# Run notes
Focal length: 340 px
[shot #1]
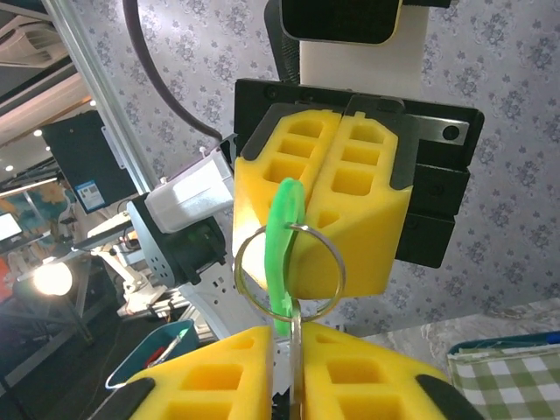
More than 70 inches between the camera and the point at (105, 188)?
no
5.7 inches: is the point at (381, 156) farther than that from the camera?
no
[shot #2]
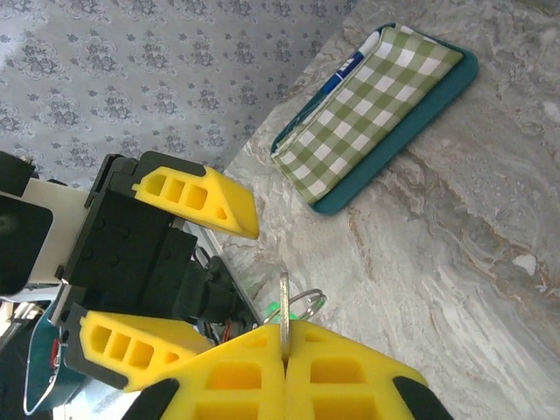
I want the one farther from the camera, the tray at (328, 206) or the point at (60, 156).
the point at (60, 156)
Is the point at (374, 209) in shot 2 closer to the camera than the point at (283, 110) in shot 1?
no
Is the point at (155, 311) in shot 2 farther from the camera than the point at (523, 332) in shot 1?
no
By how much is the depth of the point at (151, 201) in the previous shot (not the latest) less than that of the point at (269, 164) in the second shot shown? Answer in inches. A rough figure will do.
10 inches
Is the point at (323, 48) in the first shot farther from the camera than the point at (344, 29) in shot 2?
no
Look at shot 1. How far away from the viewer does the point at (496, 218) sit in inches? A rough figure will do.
about 26 inches
